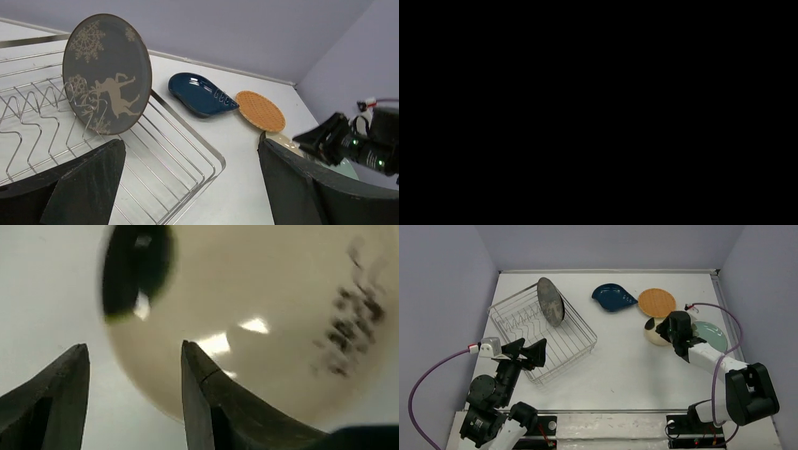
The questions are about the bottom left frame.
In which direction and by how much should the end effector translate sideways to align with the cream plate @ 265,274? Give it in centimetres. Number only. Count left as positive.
-6.4

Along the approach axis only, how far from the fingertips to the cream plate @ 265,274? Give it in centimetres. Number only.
6.5

